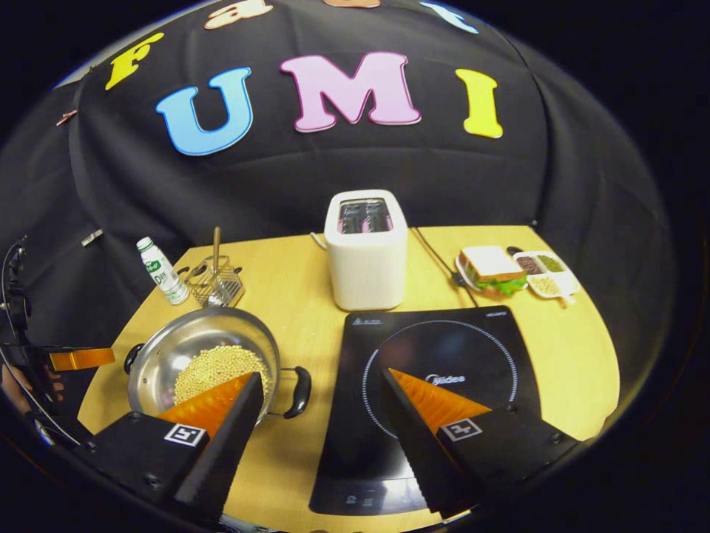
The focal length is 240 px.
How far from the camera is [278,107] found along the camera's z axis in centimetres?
52.2

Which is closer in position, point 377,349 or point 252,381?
point 252,381

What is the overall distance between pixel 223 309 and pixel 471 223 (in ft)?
2.811

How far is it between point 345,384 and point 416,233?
0.501 metres

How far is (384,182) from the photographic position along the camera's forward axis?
70.8 cm

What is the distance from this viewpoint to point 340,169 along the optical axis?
0.675 meters

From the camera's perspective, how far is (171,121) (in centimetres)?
44.5

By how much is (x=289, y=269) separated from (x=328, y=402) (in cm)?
39.1

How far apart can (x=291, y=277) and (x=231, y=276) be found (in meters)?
0.146

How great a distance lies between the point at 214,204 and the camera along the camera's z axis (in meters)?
0.702

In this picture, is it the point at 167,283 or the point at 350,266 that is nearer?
the point at 350,266

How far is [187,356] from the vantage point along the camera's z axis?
0.323 m

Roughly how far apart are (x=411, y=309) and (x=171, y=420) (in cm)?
42.3

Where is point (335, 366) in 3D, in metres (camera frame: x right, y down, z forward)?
(-0.027, 0.183, 0.354)

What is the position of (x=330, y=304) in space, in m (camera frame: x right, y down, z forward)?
(-0.049, 0.088, 0.478)

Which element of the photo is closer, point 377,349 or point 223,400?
point 223,400

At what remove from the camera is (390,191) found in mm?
730

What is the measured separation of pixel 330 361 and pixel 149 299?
57.2cm

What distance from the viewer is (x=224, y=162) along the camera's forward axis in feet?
1.996

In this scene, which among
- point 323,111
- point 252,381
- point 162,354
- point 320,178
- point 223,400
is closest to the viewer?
point 223,400

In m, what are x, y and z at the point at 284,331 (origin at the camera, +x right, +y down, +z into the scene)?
(-0.132, 0.140, 0.425)

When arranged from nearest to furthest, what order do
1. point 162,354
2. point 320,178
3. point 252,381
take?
point 252,381
point 162,354
point 320,178

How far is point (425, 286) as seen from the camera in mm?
483
